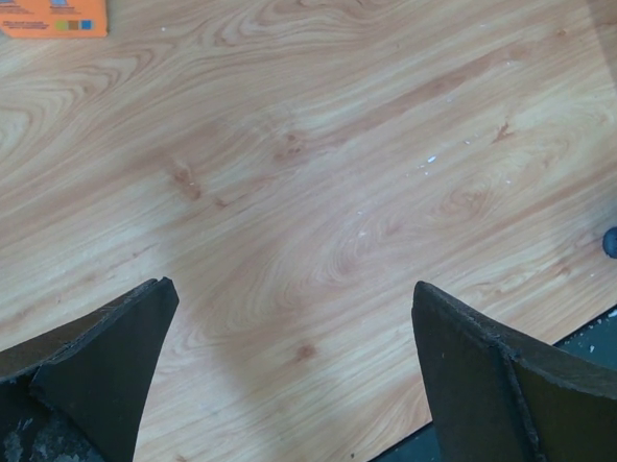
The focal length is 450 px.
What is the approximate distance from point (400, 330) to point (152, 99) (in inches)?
10.98

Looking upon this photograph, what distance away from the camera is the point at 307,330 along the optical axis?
376mm

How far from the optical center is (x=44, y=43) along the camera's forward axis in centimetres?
32.3

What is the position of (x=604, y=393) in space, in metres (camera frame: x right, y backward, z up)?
(0.043, -0.066, -0.024)

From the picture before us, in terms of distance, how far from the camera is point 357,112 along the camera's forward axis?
381 millimetres

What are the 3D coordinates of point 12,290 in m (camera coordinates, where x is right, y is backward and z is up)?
(-0.219, -0.322, -0.044)

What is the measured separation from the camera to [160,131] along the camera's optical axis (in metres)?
0.344

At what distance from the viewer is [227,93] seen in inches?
13.98

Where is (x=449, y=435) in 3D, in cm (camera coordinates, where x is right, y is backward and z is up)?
(3.6, -11.5, -5.2)

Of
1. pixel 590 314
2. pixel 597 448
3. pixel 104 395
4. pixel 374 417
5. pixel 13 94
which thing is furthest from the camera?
pixel 590 314

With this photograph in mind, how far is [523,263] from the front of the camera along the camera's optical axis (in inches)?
16.65

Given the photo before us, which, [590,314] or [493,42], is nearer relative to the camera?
[493,42]

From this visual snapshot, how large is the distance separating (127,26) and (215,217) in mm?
158

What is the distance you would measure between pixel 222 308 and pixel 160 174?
0.380 feet

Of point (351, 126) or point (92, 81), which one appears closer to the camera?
point (92, 81)

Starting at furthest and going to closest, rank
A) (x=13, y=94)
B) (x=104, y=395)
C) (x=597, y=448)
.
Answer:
(x=13, y=94)
(x=104, y=395)
(x=597, y=448)

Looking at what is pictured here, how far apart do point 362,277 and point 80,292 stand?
0.225 meters

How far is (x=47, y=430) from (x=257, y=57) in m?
0.333

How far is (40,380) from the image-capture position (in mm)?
72

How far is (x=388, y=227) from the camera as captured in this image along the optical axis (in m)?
0.391

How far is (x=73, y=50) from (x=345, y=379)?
1.105 ft

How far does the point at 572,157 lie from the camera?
432 mm
